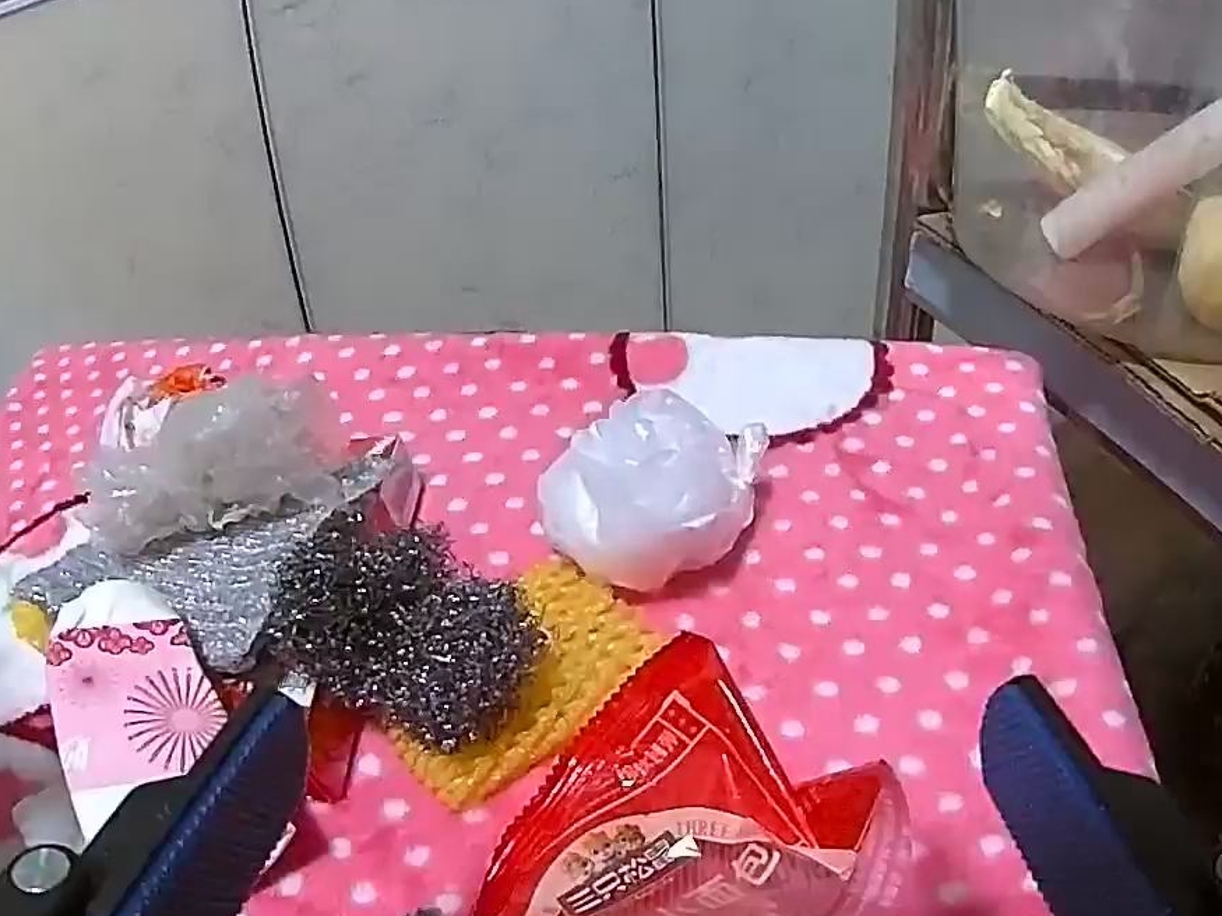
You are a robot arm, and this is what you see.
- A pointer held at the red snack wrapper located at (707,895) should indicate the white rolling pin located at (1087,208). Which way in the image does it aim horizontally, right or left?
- right
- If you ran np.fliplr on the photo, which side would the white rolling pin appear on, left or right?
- left
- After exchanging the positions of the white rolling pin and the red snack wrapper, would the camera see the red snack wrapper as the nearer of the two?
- no
